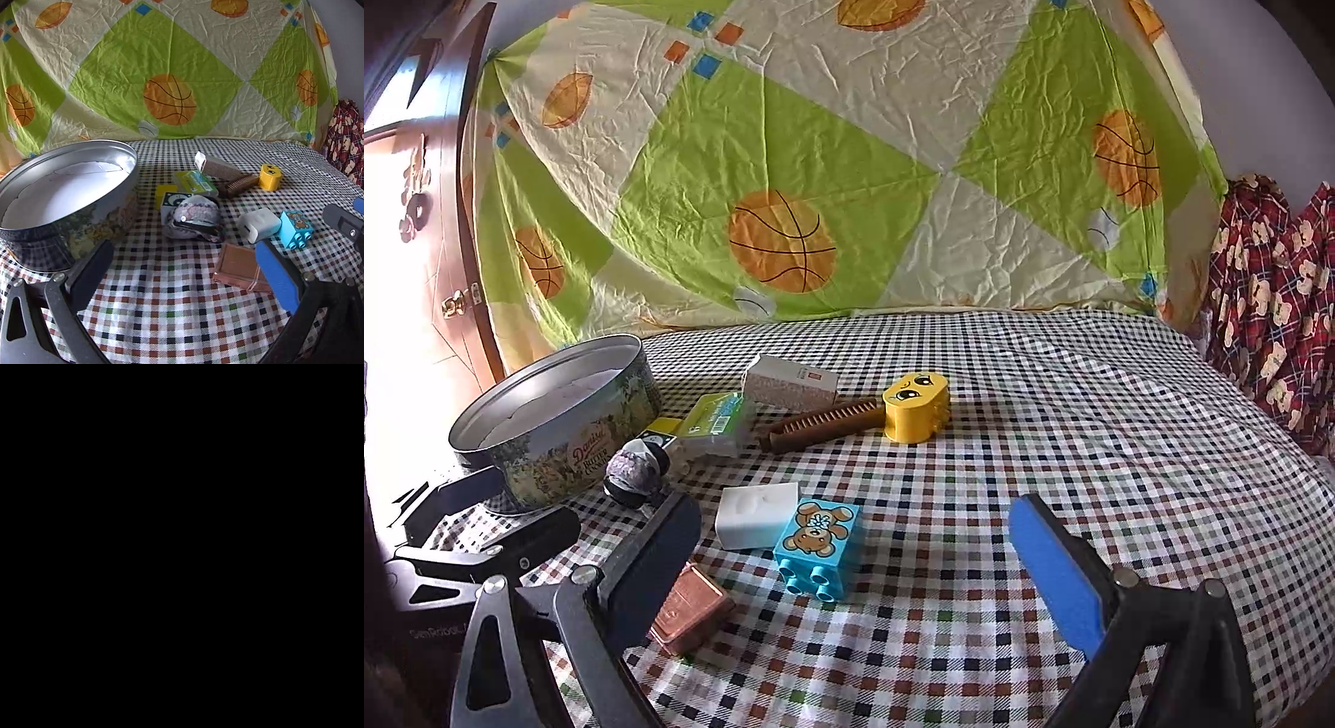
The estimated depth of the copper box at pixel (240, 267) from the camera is 5in.
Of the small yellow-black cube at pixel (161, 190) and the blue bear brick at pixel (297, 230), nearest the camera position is the blue bear brick.
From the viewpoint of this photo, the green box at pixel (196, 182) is 10in away.
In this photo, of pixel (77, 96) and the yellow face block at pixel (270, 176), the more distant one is pixel (77, 96).
